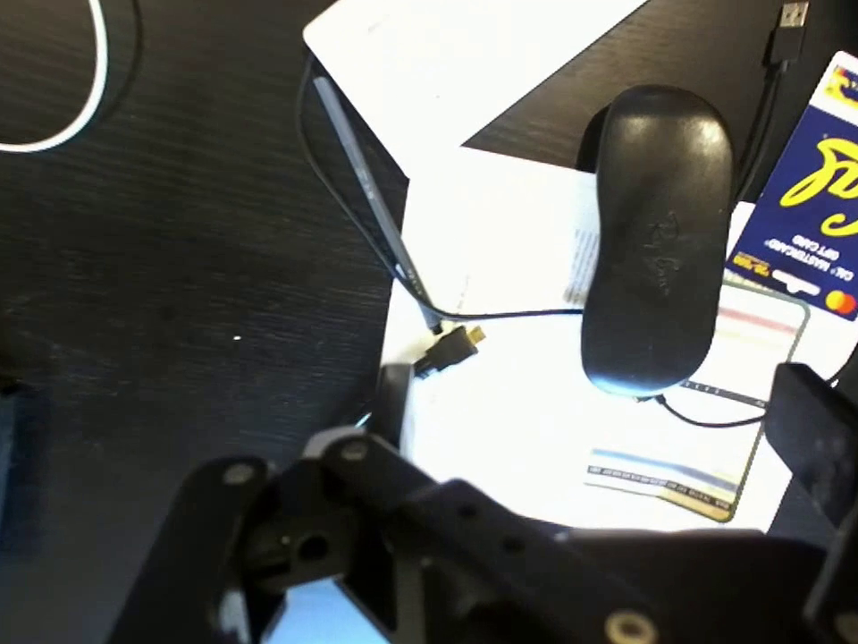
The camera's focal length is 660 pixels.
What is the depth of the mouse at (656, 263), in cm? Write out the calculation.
Actual span ≈ 16.5 cm
Edge pixels: (645, 398), (672, 87)
Apparent span = √((672 − 645)² + (398 − 87)²) = 312 px
Distance from the camera = focal length × actual span ÷ apparent span = 660 × 16.5 ÷ 312 = 34.9 cm
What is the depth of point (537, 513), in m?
0.442
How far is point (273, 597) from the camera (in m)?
0.111
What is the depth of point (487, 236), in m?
0.386
